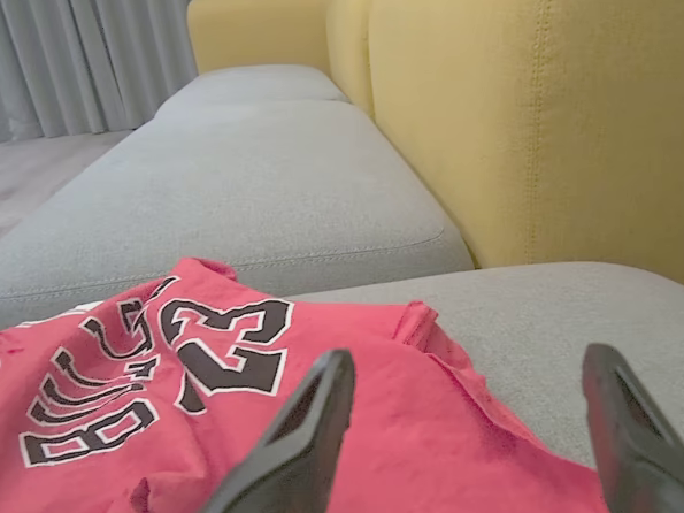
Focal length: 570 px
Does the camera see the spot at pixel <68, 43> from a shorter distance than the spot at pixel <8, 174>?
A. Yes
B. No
B
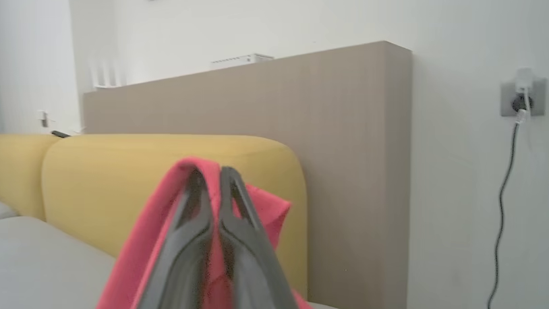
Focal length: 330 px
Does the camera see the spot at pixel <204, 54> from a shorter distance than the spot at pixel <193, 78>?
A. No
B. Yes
A
